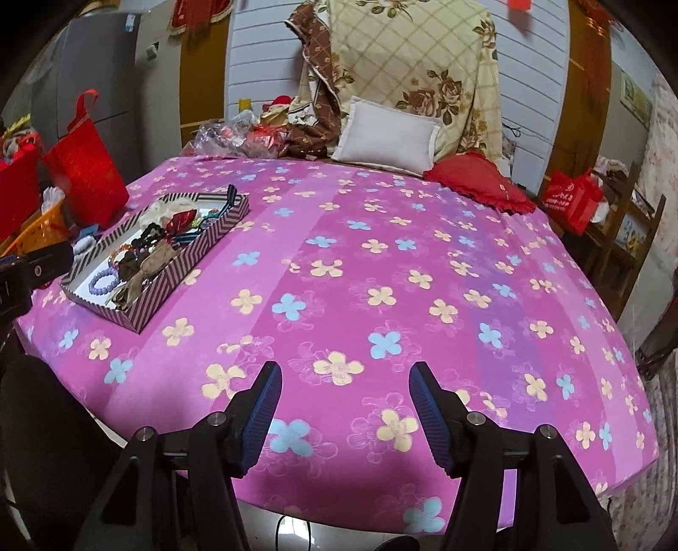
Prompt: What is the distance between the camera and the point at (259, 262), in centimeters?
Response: 36.0 cm

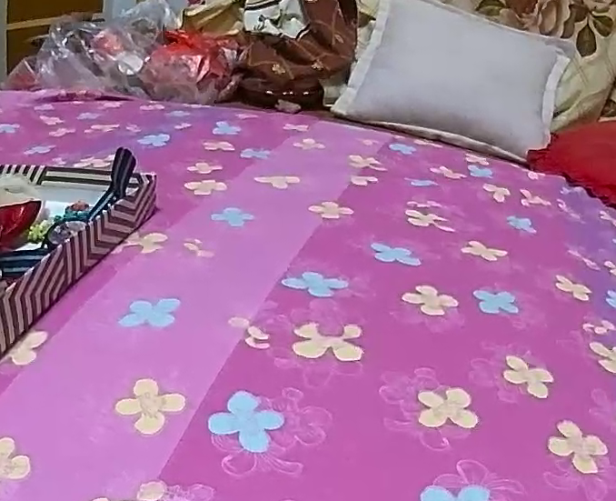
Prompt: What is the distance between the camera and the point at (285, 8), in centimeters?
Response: 115.5 cm

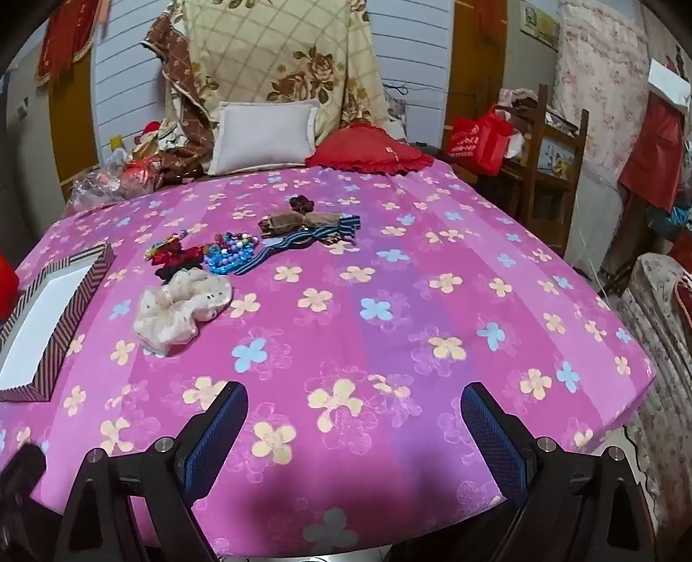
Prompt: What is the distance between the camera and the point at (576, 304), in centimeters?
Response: 33.7 cm

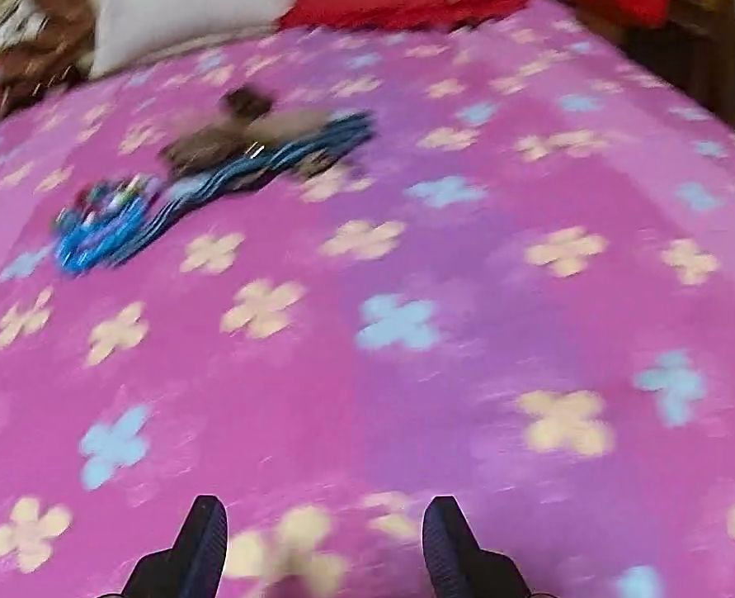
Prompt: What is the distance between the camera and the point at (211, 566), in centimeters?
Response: 8.9 cm

